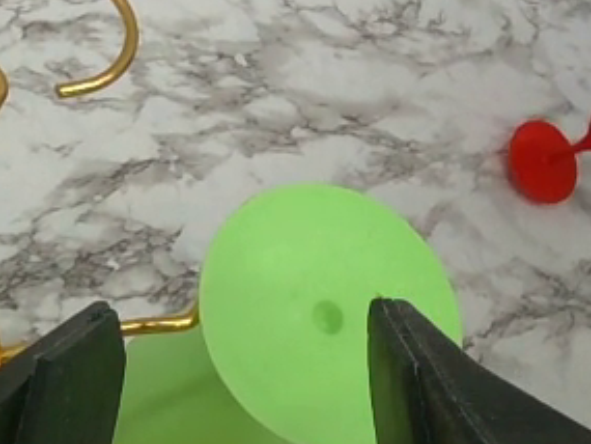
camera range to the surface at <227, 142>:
59.8 cm.
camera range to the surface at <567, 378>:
64.2 cm.
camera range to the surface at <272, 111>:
62.8 cm.
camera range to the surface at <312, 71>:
66.2 cm.
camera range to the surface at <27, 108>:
54.2 cm.
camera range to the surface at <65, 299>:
50.0 cm.
